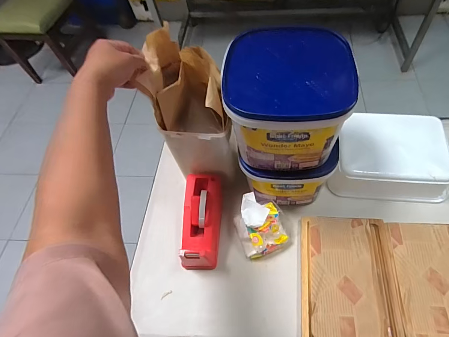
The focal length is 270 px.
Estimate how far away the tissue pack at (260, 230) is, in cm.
61.8
